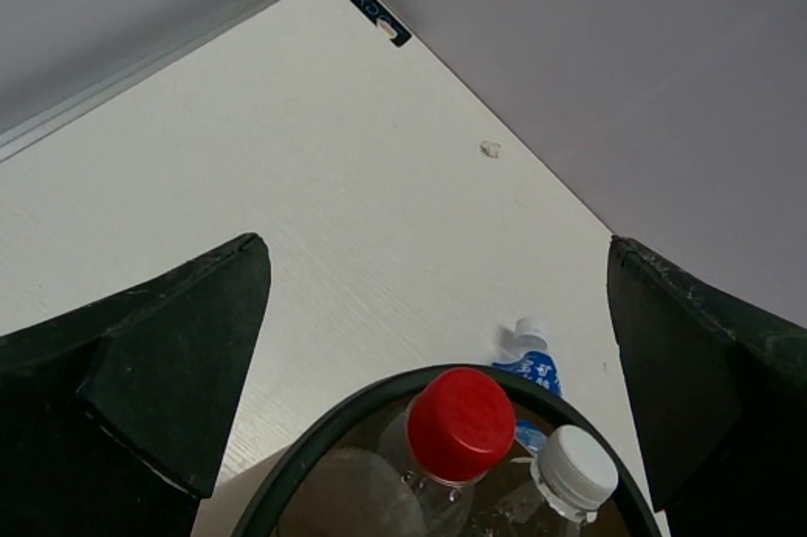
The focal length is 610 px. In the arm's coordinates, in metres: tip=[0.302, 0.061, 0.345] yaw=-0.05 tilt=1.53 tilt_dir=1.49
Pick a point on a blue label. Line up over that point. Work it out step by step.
Blue label: at (536, 365)
Spot straight below the gripper: (128, 467)
Gap right in the picture ≈ 0.280 m
Gap up in the picture ≈ 0.103 m
Picture right, in the arm's axes = (cos(yaw), sin(yaw)) = (cos(-0.05), sin(-0.05)) = (0.999, -0.050)
Picture up, in the arm's axes = (-sin(yaw), cos(yaw)) = (0.050, 0.999)
Move = gap right × picture right + gap up × picture up = 0.280 × (0.999, -0.050) + 0.103 × (0.050, 0.999) = (0.285, 0.089) m
New position = tip + move = (0.302, 0.061) + (0.285, 0.089) = (0.587, 0.150) m
Distance to move = √(0.285² + 0.089²) = 0.299 m
Lined up before moving (within 0.02 m)? 0.299 ≥ 0.02, so no
